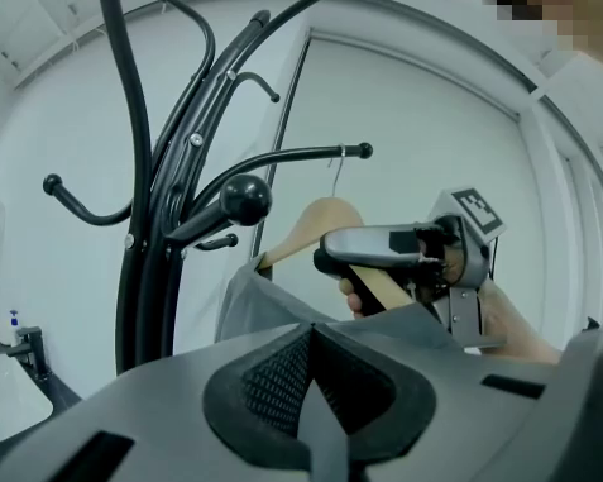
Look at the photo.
How far back from the lens is the spot at (261,199)? Round it. Answer: 7 centimeters
Order the spot at (178,139) and the spot at (450,132) by distance to the camera: which is closest? Answer: the spot at (178,139)
Can you tell how far the spot at (225,132) is from the camera? Round it. Answer: 45 centimeters
What distance is the spot at (384,195) from the camera at? Round it. Answer: 62 centimeters
Does the camera see the spot at (146,296) at a greater distance than the spot at (272,115)? (yes/no) Answer: no
